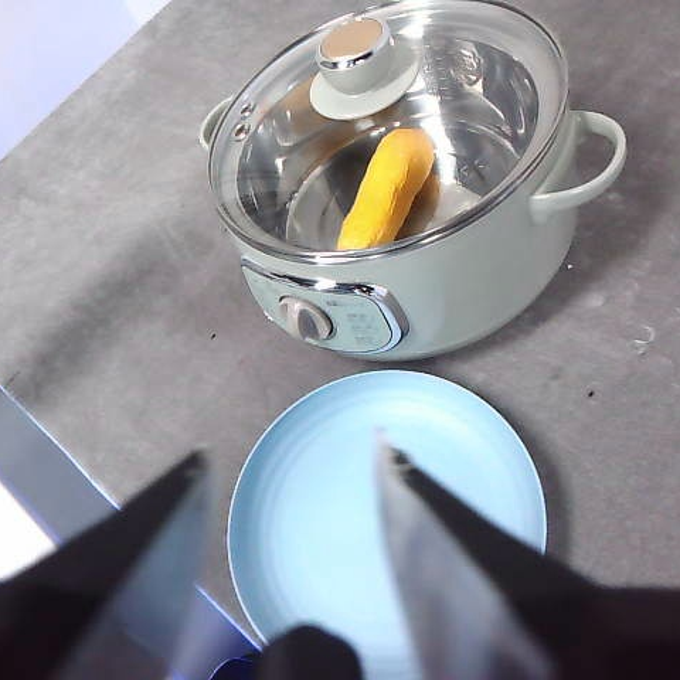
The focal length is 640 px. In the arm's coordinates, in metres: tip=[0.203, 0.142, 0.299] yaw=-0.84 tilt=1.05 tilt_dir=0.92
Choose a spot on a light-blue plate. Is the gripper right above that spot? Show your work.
Light-blue plate: pixel (322, 496)
Where the gripper would land: below the image
Error right in the image: about -0.068 m
Error up in the image: about 0.117 m
Image right, in the arm's axes = (cos(yaw), sin(yaw)) = (cos(-0.84), sin(-0.84)) = (0.667, -0.745)
Image up, in the arm's axes = (-sin(yaw), cos(yaw)) = (0.745, 0.667)
Move = error right * image right + error up * image up = -0.068 * (0.667, -0.745) + 0.117 * (0.745, 0.667) = (0.042, 0.129) m
Target = tip + move = (0.203, 0.142) + (0.042, 0.129) = (0.245, 0.271) m
Distance to move = sqrt(0.042^2 + 0.129^2) = 0.136 m
Lined up (within 0.02 m)? 0.136 >= 0.02, so no
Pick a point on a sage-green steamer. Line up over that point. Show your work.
Sage-green steamer: pixel (456, 284)
Where the gripper would land: below the image
Error right in the image: about 0.044 m
Error up in the image: about 0.199 m
Image right, in the arm's axes = (cos(yaw), sin(yaw)) = (cos(-0.84), sin(-0.84)) = (0.667, -0.745)
Image up, in the arm's axes = (-sin(yaw), cos(yaw)) = (0.745, 0.667)
Move = error right * image right + error up * image up = 0.044 * (0.667, -0.745) + 0.199 * (0.745, 0.667) = (0.178, 0.100) m
Target = tip + move = (0.203, 0.142) + (0.178, 0.100) = (0.381, 0.242) m
Distance to move = sqrt(0.178^2 + 0.100^2) = 0.204 m
Lined up already (within 0.02 m)? 0.204 >= 0.02, so no
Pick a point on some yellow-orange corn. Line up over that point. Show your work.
Yellow-orange corn: pixel (388, 189)
Where the gripper would land: below the image
Error right in the image: about 0.010 m
Error up in the image: about 0.302 m
Image right, in the arm's axes = (cos(yaw), sin(yaw)) = (cos(-0.84), sin(-0.84)) = (0.667, -0.745)
Image up, in the arm's axes = (-sin(yaw), cos(yaw)) = (0.745, 0.667)
Move = error right * image right + error up * image up = 0.010 * (0.667, -0.745) + 0.302 * (0.745, 0.667) = (0.232, 0.194) m
Target = tip + move = (0.203, 0.142) + (0.232, 0.194) = (0.435, 0.336) m
Distance to move = sqrt(0.232^2 + 0.194^2) = 0.302 m
Lined up already (within 0.02 m)? 0.302 >= 0.02, so no
